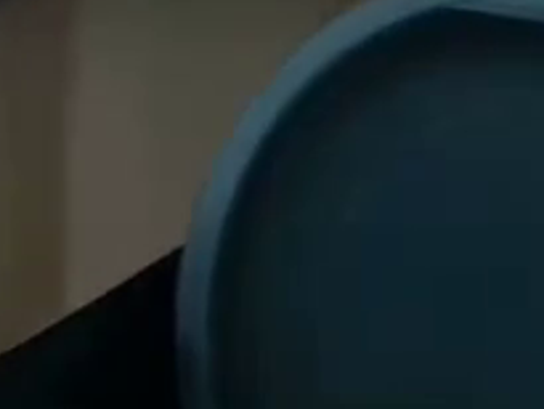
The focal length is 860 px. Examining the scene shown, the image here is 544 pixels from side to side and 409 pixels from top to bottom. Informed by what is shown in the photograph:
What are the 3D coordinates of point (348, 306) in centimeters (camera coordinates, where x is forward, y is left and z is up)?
(8.6, -0.8, -1.0)

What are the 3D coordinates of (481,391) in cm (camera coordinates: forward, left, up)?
(8.5, -2.1, -1.9)

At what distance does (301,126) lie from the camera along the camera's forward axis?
83 mm

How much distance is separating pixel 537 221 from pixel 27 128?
0.357 feet

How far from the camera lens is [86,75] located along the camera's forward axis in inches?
6.37

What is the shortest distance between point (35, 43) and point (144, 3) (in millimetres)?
20

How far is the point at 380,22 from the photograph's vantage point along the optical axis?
0.077 meters

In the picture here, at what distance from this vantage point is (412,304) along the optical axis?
0.085 metres

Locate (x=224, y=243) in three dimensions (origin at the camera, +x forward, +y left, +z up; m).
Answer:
(0.083, 0.004, -0.003)

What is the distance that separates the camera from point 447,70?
0.261 feet

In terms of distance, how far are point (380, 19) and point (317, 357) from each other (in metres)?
0.033

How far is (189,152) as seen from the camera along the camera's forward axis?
0.162 m

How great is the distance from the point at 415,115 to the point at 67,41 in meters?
0.096

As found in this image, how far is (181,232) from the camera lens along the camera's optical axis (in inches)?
6.52

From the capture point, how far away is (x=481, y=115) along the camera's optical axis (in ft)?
0.263

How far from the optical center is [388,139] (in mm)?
83

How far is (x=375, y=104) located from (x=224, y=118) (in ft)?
0.264
